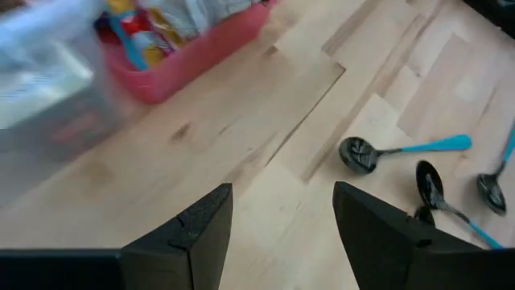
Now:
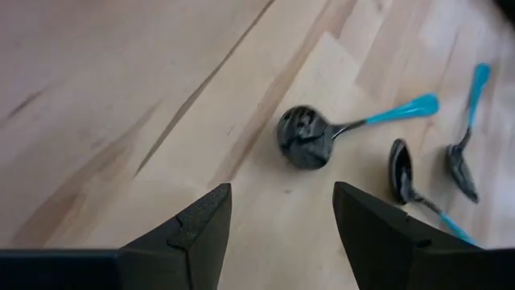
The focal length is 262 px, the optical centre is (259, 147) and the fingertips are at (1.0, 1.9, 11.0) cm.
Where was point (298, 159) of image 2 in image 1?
[352, 167]
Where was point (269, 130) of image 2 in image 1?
[336, 149]
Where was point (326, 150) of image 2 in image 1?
[370, 163]
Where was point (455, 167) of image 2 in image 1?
[485, 188]
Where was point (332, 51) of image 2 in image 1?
[379, 105]
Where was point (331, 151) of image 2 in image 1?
[374, 164]
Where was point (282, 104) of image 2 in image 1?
[344, 135]
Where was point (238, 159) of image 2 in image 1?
[317, 165]
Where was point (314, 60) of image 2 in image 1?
[366, 111]
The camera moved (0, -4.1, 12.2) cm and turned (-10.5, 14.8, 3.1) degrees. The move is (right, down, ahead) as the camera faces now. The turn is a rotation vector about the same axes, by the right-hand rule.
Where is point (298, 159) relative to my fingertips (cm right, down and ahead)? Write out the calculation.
Same point in image 1: (352, 167)
Lens distortion: small
With the camera's turn undone = (352, 167) rotated by (10.5, -14.8, -3.1) degrees = (280, 116)
Disparity in y = 116 - 159 = -43 px
Pixels from centre = 116 - 147 = -31 px
Depth = (focal length × move down - pixels from centre × move ahead) / disparity = (262 × (-4.1) - (-31) × 12.2) / (-43) = (-1074.2 - (-378.2)) / (-43) = -696 / (-43) = 16.2 cm
Right of the camera = (x - centre x) × depth / focal length = (298 - 259) × 16.2 / 262 = 2.4 cm
Down from the camera = (y - centre y) × depth / focal length = (159 - 147) × 16.2 / 262 = 0.7 cm
From the fingertips = (right, down, depth) - fingertips = (2.4, 0.7, 16.2) - (1.0, 1.9, 11.0) = (1.4, -1.2, 5.2) cm
Would the fingertips close on that exact spot? no
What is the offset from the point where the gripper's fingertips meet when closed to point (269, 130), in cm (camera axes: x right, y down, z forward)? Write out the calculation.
Same point in image 1: (336, 149)
Lens distortion: small
With the camera's turn undone = (336, 149) rotated by (10.5, -14.8, -3.1) degrees = (265, 99)
Disparity in y = 99 - 130 = -31 px
Pixels from centre = 99 - 147 = -48 px
Depth = (focal length × move down - pixels from centre × move ahead) / disparity = (262 × (-4.1) - (-48) × 12.2) / (-31) = (-1074.2 - (-585.6)) / (-31) = -488.6 / (-31) = 15.8 cm
Right of the camera = (x - centre x) × depth / focal length = (269 - 259) × 15.8 / 262 = 0.6 cm
Down from the camera = (y - centre y) × depth / focal length = (130 - 147) × 15.8 / 262 = -1.0 cm
From the fingertips = (right, down, depth) - fingertips = (0.6, -1.0, 15.8) - (1.0, 1.9, 11.0) = (-0.4, -2.9, 4.8) cm
Would the fingertips close on that exact spot? no
